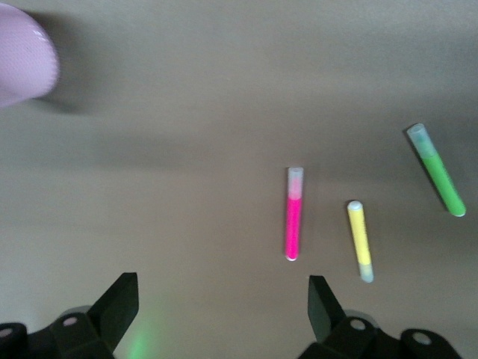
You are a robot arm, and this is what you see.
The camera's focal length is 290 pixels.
**Should the camera swing right or left to bring the pink cup toward the centre of the view?**
Left.

**Would the pink cup appear on the right or left if this photo were shown unmirrored?**
Left.

